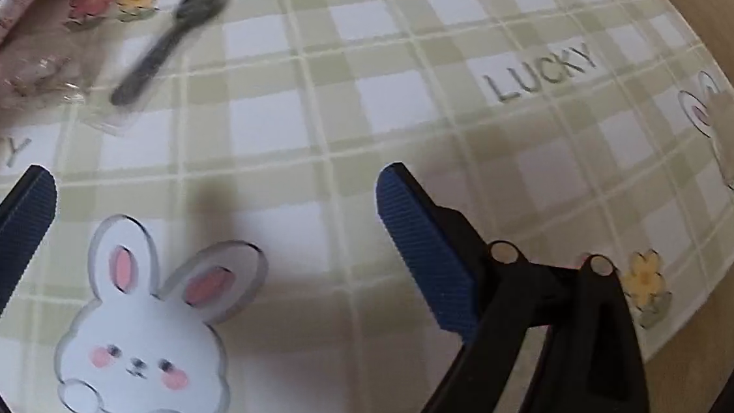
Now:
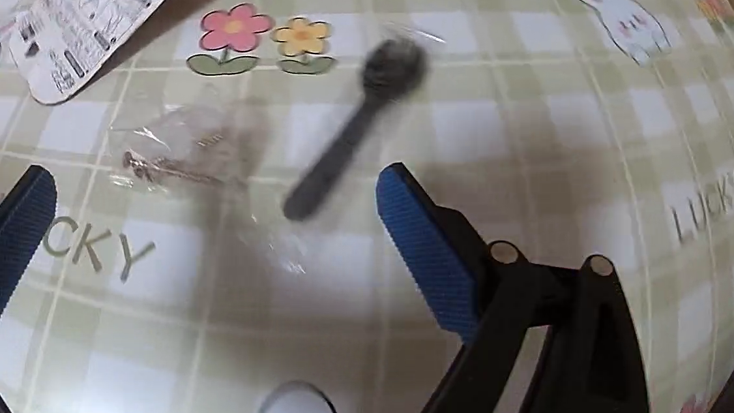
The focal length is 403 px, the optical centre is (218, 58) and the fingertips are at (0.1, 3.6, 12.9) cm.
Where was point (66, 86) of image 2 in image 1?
out of view
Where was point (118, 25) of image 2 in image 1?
[13, 11]
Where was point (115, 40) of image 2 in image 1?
[10, 21]
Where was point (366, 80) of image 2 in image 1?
[175, 16]
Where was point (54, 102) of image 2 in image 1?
out of view
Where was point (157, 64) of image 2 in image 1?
[39, 33]
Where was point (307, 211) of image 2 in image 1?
[126, 100]
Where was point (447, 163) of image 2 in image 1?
[234, 59]
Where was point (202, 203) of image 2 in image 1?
[60, 106]
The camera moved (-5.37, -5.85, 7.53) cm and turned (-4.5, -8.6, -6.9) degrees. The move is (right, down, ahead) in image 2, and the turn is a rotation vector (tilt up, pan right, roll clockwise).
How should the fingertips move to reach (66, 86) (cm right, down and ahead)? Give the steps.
In image 1: out of view, so can't triangulate
Depth by eye ~ 22.2 cm
Right of the camera ~ -8.8 cm
Down from the camera ~ 1.6 cm
From the fingertips = (right, down, depth) - fingertips = (-8.8, 1.6, 22.2) - (0.1, 3.6, 12.9) = (-8.9, -2.0, 9.3) cm
Between the fingers? no
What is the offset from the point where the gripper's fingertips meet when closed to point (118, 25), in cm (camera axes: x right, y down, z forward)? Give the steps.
In image 1: (13, 11)
Lens distortion: too large to triangulate
Depth by eye ~ 23.1 cm
Right of the camera ~ -5.9 cm
Down from the camera ~ -1.9 cm
From the fingertips = (right, down, depth) - fingertips = (-5.9, -1.9, 23.1) - (0.1, 3.6, 12.9) = (-6.0, -5.5, 10.2) cm
Between the fingers? no
